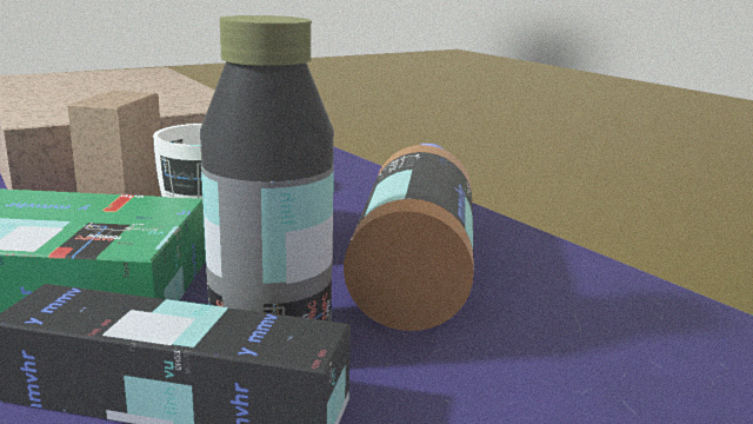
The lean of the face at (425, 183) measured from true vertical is 83°.
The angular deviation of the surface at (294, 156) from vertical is 0°.
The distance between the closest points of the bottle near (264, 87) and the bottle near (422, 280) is 8 millimeters.
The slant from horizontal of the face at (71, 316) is 0°.
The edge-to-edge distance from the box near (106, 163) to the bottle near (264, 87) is 123 millimeters.
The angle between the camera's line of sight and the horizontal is 20°.
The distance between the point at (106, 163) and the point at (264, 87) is 178 millimeters.
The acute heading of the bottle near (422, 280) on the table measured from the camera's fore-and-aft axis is 6°.
